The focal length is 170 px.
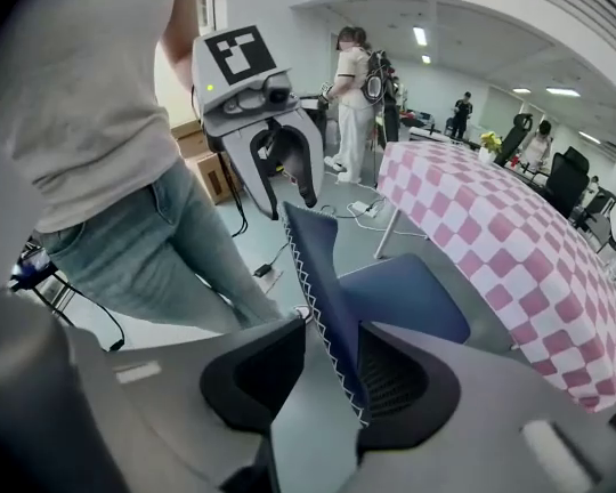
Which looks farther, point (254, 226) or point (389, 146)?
point (254, 226)

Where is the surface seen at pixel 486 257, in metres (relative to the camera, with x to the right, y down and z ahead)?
(0.508, 0.036, 0.336)

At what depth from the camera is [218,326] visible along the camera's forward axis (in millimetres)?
578

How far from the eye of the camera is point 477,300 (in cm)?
78.9

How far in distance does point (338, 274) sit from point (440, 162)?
2.695ft

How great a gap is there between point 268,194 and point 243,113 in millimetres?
87

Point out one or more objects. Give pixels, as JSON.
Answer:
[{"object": "backrest", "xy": [325, 275]}]

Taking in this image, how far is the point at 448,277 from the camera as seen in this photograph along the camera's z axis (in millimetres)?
935

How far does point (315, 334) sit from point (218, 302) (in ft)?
1.65

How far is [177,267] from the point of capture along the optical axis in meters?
0.42

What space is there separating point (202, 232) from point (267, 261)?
0.73m

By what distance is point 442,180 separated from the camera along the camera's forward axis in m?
0.43

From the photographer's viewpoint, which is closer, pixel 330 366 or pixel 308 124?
pixel 308 124

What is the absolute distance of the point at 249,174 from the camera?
157 millimetres

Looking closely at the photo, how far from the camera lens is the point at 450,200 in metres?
0.42

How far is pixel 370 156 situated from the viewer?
233.5cm

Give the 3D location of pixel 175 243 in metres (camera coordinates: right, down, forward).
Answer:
(-0.387, -0.006, 0.442)

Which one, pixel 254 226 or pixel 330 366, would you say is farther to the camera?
pixel 254 226
